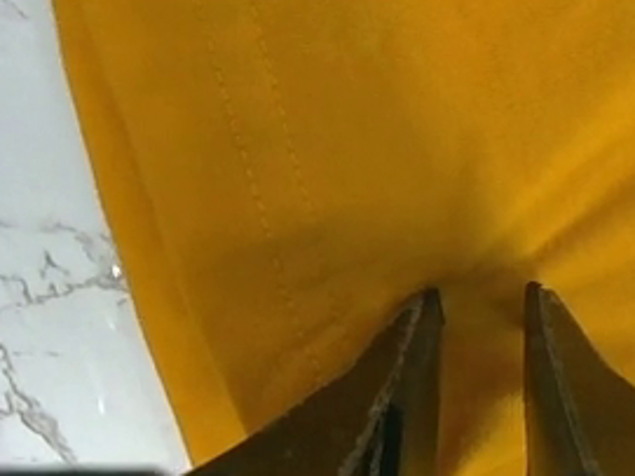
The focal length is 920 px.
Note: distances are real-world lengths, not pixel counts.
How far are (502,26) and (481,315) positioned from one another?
4.7cm

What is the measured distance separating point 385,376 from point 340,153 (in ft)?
0.146

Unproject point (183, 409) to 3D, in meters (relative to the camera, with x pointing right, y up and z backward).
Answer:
(-0.021, -0.028, -0.159)

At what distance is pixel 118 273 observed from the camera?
152 mm

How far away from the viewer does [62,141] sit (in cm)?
14.4

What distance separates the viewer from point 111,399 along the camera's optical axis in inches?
6.34

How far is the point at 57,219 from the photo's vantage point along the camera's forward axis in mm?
149

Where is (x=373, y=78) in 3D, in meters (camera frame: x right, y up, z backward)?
(0.008, 0.023, -0.135)

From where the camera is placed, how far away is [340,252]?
0.145m

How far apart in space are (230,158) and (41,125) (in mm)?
28

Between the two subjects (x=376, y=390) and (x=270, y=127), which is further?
(x=270, y=127)

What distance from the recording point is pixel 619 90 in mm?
133

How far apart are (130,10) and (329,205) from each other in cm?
4.0

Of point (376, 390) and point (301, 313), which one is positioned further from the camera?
point (301, 313)

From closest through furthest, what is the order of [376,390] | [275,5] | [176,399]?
[376,390] → [275,5] → [176,399]

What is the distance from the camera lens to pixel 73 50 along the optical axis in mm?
138

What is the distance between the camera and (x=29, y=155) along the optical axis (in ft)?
0.477

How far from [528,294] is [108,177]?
0.216ft

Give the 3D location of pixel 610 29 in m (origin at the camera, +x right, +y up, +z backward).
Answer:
(0.043, 0.031, -0.130)

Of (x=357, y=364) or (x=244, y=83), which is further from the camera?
(x=244, y=83)

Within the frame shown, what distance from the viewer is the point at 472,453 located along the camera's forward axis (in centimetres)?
15.9

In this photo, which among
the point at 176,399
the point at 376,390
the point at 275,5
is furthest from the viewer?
the point at 176,399

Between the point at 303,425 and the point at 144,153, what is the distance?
0.207ft
